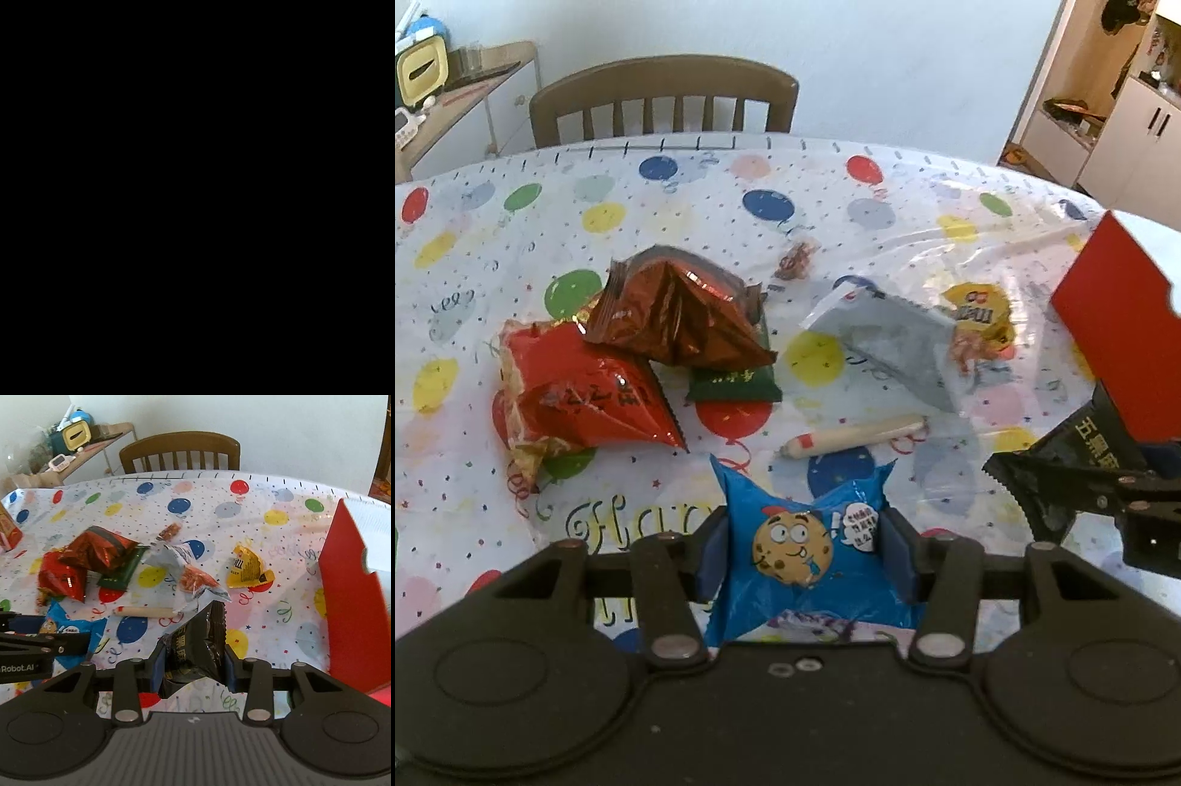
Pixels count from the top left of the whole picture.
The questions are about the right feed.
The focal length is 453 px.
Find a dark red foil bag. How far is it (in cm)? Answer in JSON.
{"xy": [674, 315], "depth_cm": 20.8}
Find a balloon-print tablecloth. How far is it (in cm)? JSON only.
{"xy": [698, 193], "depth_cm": 34.8}
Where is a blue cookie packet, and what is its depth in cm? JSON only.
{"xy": [798, 545], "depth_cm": 13.1}
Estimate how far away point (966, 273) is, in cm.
34.3
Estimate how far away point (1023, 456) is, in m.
0.18
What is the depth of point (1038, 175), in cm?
225.2
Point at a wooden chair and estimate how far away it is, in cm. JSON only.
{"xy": [664, 78], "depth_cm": 54.4}
